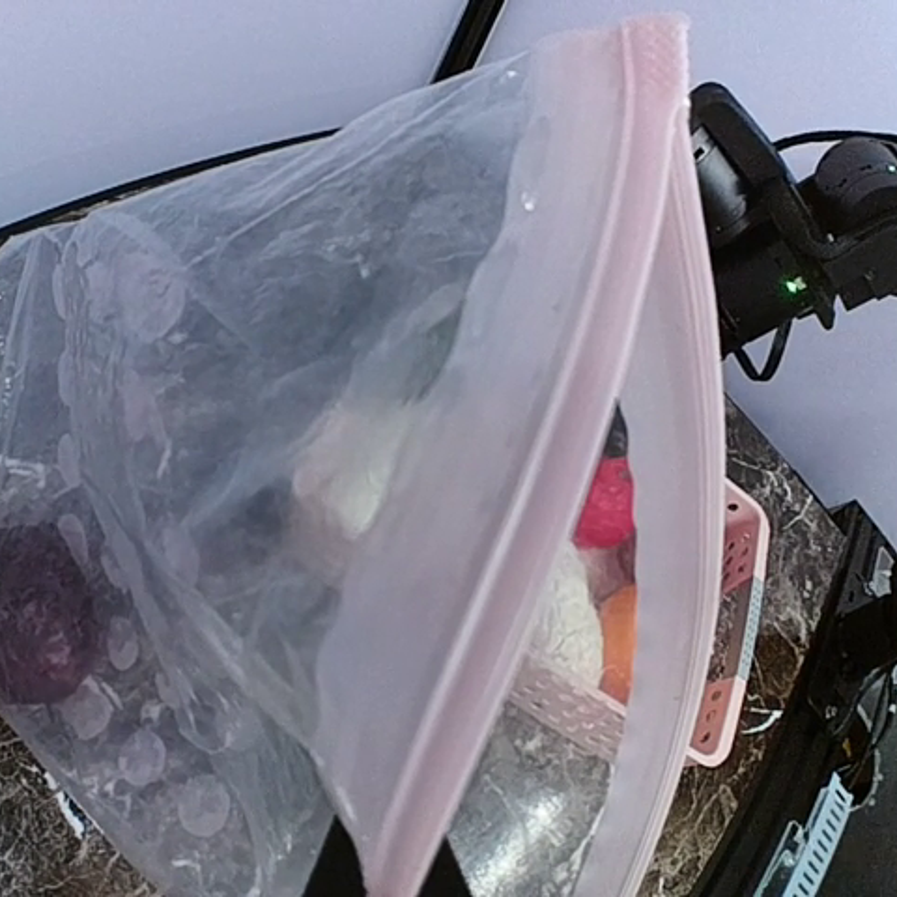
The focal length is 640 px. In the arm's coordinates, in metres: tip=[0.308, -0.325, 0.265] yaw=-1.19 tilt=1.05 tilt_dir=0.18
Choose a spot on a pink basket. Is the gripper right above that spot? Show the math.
Pink basket: at (570, 709)
Going straight down, the gripper lands at: (230, 819)
Gap right in the picture: about 0.181 m
Gap up in the picture: about 0.058 m
Picture right, in the arm's axes = (cos(yaw), sin(yaw)) = (cos(-1.19), sin(-1.19)) = (0.372, -0.928)
Picture up, in the arm's axes = (-sin(yaw), cos(yaw)) = (0.928, 0.372)
Move = gap right * picture right + gap up * picture up = 0.181 * (0.372, -0.928) + 0.058 * (0.928, 0.372) = (0.121, -0.146) m
Target = tip + move = (0.308, -0.325) + (0.121, -0.146) = (0.429, -0.471) m
Distance to move = sqrt(0.121^2 + (-0.146)^2) = 0.190 m
Lined up (within 0.02 m)? 0.190 >= 0.02, so no
